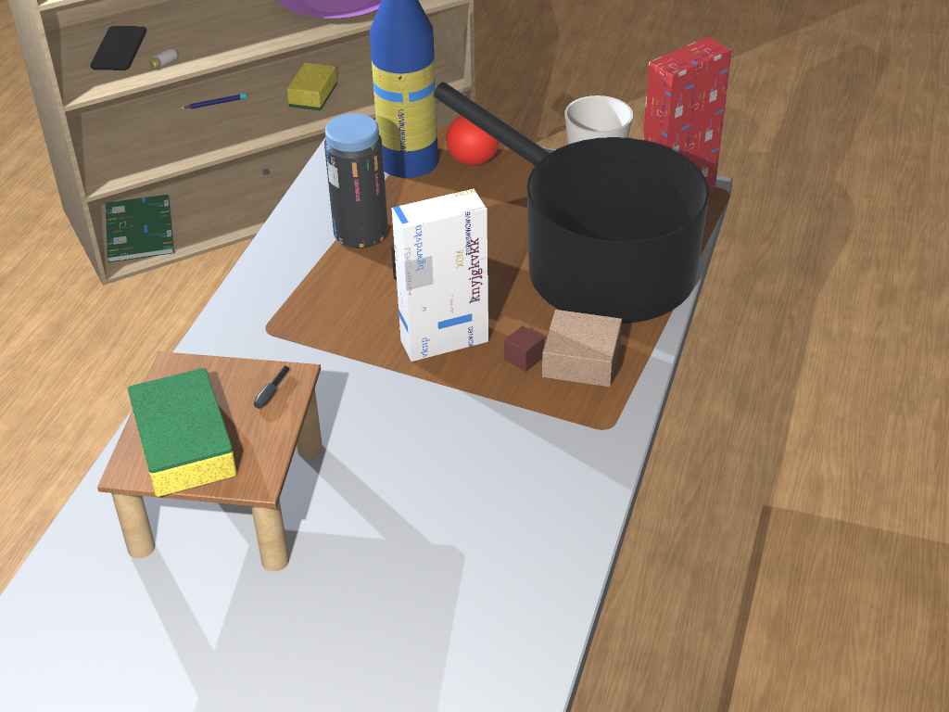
[request] the camera and the cube seen at (x=524, y=349) less than 3 meters apart? Reply YES or NO.
[reply] YES
[request] How far does the camera sit from the box seen at (x=689, y=103)?
[reply] 1.60 meters
[request] In this photo, does the plug seen at (x=270, y=389) lie less than 0.6 meters from the point the shot was taken from? Reply YES or NO.
[reply] NO
[request] Given 2 meters, is the point at (x=287, y=441) nearer the camera than that? Reply YES or NO.
[reply] YES
[request] What's the spatial distance between the cube seen at (x=524, y=349) and the box seen at (x=689, y=103)?
[reply] 0.37 meters
